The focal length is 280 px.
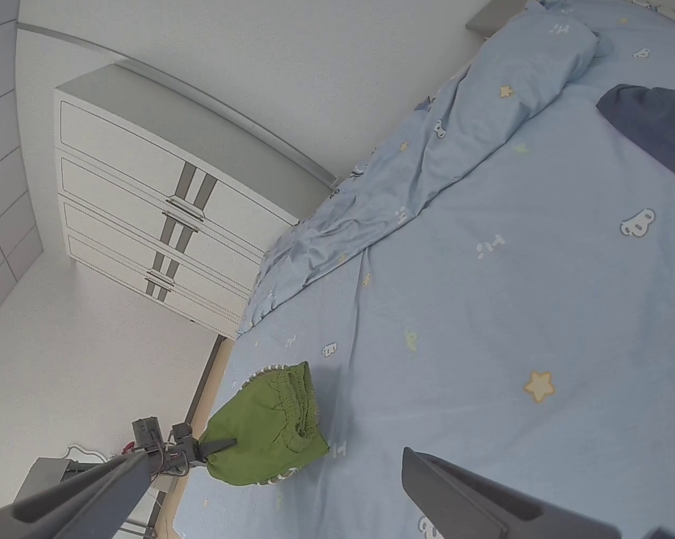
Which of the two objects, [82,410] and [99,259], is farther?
[82,410]

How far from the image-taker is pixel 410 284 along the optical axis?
1.823ft

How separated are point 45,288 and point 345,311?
401.3cm

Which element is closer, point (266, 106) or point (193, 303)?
point (266, 106)

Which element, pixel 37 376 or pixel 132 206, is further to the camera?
pixel 37 376

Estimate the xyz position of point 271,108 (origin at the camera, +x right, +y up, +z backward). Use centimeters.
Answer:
(-33.9, 94.5, -150.2)

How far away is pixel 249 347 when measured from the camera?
1.112 meters

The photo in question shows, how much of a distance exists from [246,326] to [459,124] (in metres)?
1.130

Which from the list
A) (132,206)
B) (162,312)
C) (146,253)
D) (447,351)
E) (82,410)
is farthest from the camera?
(162,312)

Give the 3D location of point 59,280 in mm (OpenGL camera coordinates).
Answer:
(-3530, 28, -2453)

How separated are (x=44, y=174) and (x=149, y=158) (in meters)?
1.814

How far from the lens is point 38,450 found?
1443mm

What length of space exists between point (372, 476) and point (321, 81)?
1.680 meters

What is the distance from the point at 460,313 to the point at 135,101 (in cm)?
170.7

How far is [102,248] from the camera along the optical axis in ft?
5.513

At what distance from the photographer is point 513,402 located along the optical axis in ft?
0.928

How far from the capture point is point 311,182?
171.3 cm

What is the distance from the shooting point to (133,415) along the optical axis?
234.1cm

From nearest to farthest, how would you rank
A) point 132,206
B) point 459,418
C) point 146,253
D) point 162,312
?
point 459,418 < point 132,206 < point 146,253 < point 162,312

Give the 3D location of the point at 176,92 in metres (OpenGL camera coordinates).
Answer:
(-0.887, 1.116, -1.371)

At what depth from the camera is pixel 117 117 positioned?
1009 mm

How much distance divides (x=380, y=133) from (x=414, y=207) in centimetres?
110.5

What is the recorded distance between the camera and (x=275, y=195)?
56.01 inches
